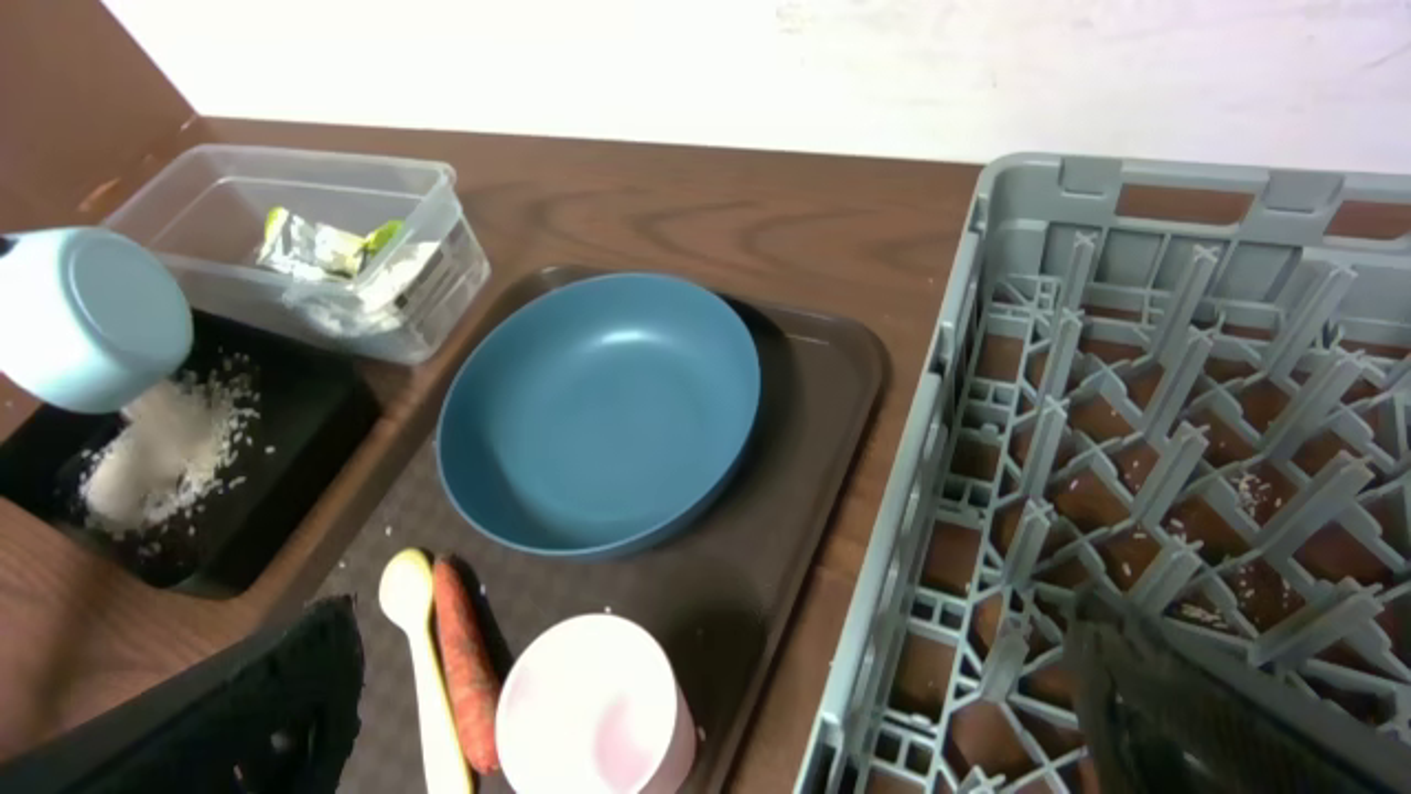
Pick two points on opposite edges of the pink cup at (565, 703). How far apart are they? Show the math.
Actual size ≈ 7.8 cm
Edges: (499, 703), (684, 703)
Size in the image = 684 - 499 = 185 px
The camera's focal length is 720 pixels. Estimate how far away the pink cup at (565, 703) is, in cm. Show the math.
Depth = focal length × actual size / size in the image = 720 × 7.8 / 185 = 30.4 cm
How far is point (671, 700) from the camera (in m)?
0.282
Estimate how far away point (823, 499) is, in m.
0.409
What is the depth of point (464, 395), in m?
0.462
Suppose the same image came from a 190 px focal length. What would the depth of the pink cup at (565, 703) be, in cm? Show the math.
Depth = focal length × actual size / size in the image = 190 × 7.8 / 185 = 8.0 cm
